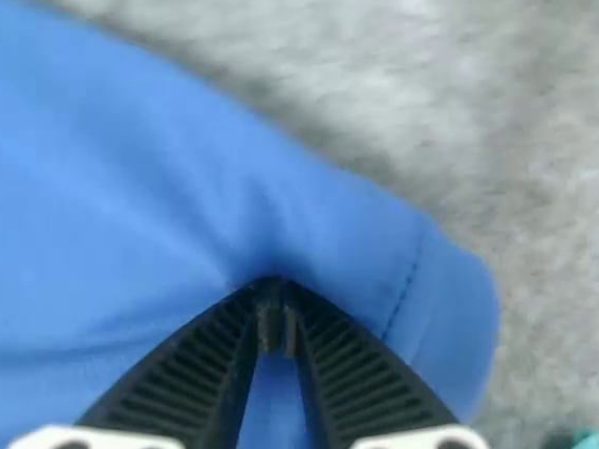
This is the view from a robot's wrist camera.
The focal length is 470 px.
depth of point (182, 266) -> Point (182, 266) sits about 11.9 cm away.
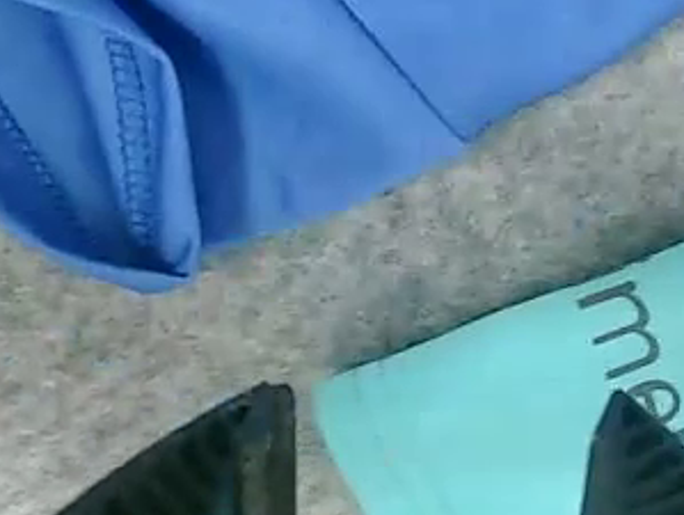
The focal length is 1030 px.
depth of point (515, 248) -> Point (515, 248) sits about 23.2 cm away.
